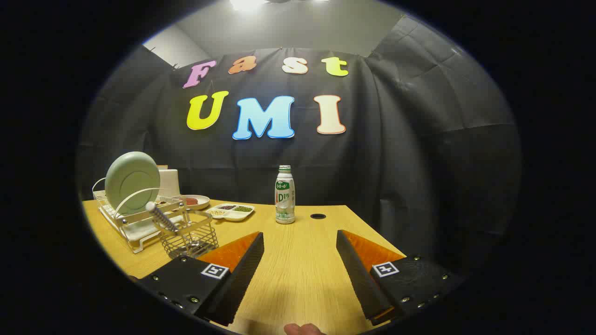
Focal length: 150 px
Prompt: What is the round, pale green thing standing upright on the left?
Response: A plate

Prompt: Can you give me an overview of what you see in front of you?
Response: I see a light wooden table in front of black fabric hung with large colourful letters. Tableware stands on the left side of the table, including a dish rack and a wire basket, and a bottle stands near the middle. My two gripper fingers reach in from the bottom of the view.

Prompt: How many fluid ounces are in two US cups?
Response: 16 fluid ounces

Prompt: Can you tell me which is farther away, the capped bottle @ (x=284, y=196) or the wooden table @ (x=298, y=270)?
Response: the capped bottle

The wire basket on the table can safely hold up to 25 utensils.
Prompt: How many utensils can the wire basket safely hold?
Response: 25 utensils

